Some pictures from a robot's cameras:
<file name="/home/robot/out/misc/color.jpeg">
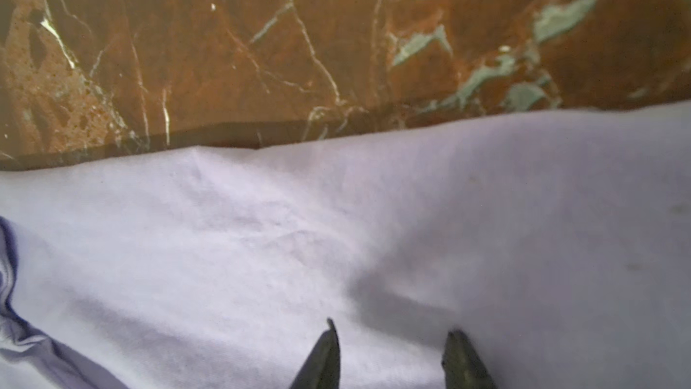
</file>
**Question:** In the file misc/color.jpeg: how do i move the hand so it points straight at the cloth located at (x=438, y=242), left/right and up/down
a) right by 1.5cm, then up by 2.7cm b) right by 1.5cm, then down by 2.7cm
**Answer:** a

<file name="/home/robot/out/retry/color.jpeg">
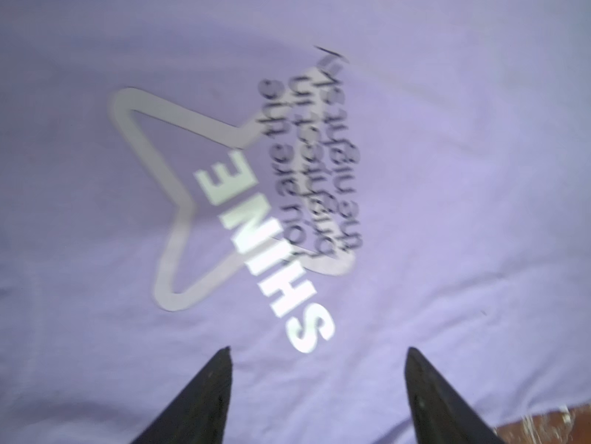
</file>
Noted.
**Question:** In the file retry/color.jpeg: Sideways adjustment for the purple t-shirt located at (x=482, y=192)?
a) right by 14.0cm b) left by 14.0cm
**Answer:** a

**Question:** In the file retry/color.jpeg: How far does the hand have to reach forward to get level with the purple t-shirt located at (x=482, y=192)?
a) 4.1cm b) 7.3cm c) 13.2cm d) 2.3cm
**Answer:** c

